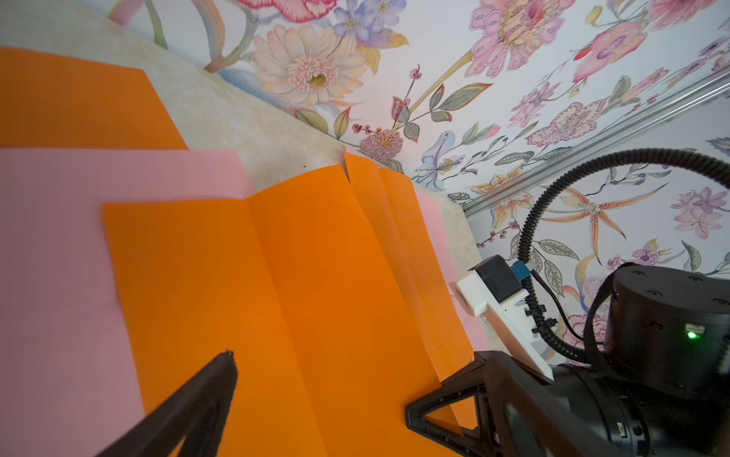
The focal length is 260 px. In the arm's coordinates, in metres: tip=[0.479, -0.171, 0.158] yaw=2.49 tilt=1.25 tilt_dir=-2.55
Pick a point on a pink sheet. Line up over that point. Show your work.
Pink sheet: at (72, 400)
Spot straight below the gripper: (217, 397)
Offset right in the picture ≈ -0.071 m
Offset up in the picture ≈ -0.005 m
Picture right, in the arm's axes = (cos(yaw), sin(yaw)) = (cos(2.49), sin(2.49)) = (-0.795, 0.606)
Picture up, in the arm's axes = (-sin(yaw), cos(yaw)) = (-0.606, -0.795)
Move = offset right · picture right + offset up · picture up = -0.071 · (-0.795, 0.606) + (-0.005) · (-0.606, -0.795) = (0.059, -0.039) m
New position = tip + move = (0.479, -0.171) + (0.059, -0.039) = (0.538, -0.210) m
Length of the move = √(0.059² + (-0.039)²) = 0.071 m
Lined up before moving (within 0.02 m)? 0.071 ≥ 0.02, so no
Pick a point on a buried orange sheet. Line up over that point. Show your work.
Buried orange sheet: at (262, 277)
Spot straight below the gripper: (217, 397)
Offset right in the picture ≈ 0.012 m
Offset up in the picture ≈ 0.090 m
Picture right, in the arm's axes = (cos(yaw), sin(yaw)) = (cos(2.49), sin(2.49)) = (-0.795, 0.606)
Picture up, in the arm's axes = (-sin(yaw), cos(yaw)) = (-0.606, -0.795)
Move = offset right · picture right + offset up · picture up = 0.012 · (-0.795, 0.606) + 0.090 · (-0.606, -0.795) = (-0.064, -0.064) m
New position = tip + move = (0.479, -0.171) + (-0.064, -0.064) = (0.415, -0.235) m
Length of the move = √((-0.064)² + (-0.064)²) = 0.091 m
Lined up before moving (within 0.02 m)? 0.091 ≥ 0.02, so no
